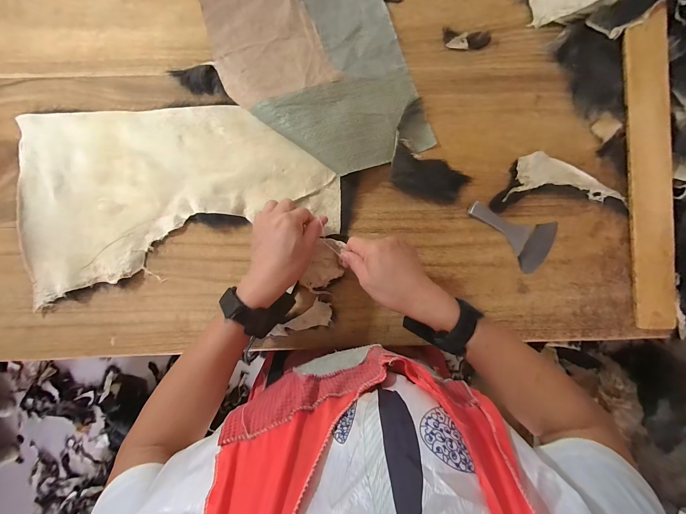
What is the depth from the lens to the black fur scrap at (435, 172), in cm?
44.5
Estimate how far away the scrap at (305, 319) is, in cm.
44.2
